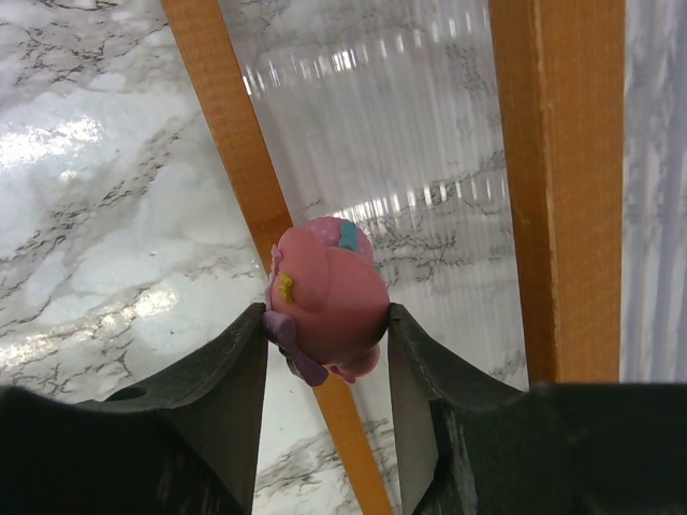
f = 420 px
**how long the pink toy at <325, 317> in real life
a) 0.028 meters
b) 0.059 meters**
b) 0.059 meters

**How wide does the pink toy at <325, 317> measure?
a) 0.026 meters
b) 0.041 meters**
b) 0.041 meters

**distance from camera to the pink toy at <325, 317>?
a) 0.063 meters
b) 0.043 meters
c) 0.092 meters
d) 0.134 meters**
d) 0.134 meters

